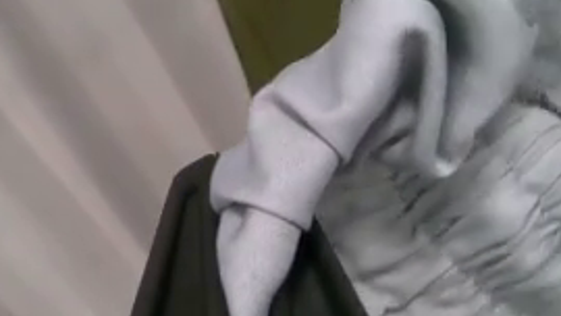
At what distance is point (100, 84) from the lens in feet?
4.024

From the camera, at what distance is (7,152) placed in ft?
3.940

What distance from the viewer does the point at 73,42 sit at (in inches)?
45.75

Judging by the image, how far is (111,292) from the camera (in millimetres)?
1480

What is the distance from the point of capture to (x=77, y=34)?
1.160m

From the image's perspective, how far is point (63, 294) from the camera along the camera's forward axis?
4.669 feet

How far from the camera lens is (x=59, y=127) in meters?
1.220

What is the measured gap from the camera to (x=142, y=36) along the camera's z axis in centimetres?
122.0
